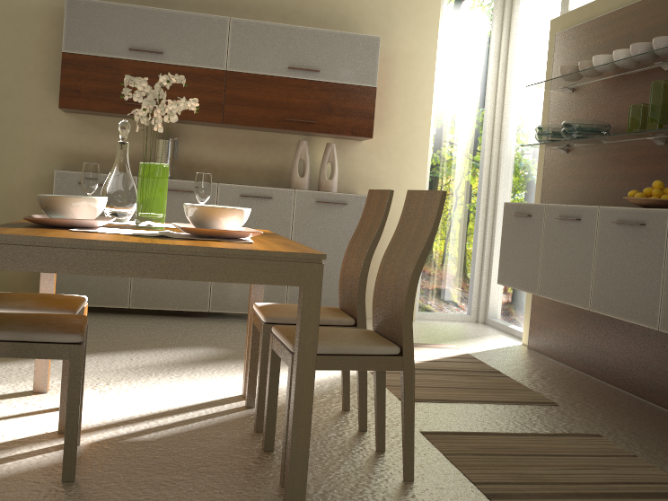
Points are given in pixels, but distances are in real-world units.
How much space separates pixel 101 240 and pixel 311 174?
13.8 feet

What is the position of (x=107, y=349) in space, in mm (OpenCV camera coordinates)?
(-1300, 569, 4595)

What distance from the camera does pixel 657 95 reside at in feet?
13.2

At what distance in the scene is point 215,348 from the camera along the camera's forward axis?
4.86 metres

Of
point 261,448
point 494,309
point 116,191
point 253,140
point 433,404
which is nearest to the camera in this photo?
point 261,448

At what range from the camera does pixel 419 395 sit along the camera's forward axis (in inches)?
160

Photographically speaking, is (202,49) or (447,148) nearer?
(202,49)

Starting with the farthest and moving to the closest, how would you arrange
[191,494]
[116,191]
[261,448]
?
[116,191]
[261,448]
[191,494]

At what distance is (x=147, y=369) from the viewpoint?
4176mm

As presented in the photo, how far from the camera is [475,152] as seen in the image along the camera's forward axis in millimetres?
6806

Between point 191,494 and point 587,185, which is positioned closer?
point 191,494

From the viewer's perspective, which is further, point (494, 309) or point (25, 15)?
point (494, 309)

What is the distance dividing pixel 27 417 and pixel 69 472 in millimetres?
746

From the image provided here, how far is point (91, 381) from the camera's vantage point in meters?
3.84

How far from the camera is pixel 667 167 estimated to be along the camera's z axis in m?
4.26

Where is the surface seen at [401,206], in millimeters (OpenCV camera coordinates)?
(562, -361, 6587)

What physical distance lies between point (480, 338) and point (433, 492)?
3.46 m

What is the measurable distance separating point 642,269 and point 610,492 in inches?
54.4

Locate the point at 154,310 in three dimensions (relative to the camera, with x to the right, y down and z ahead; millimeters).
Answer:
(-1387, 462, 6193)

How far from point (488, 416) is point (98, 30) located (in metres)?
3.87

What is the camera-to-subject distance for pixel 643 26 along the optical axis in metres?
4.55

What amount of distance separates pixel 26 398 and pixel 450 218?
13.7 ft

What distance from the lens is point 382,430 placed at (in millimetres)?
3085
